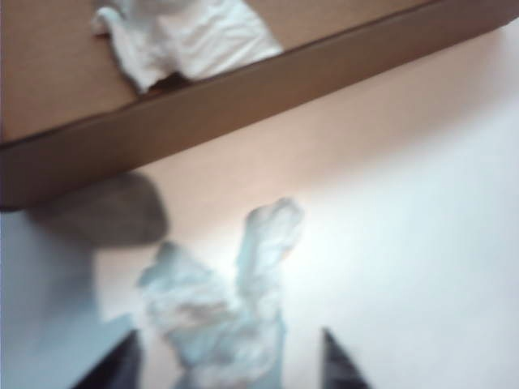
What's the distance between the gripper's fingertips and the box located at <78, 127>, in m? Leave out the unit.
0.063

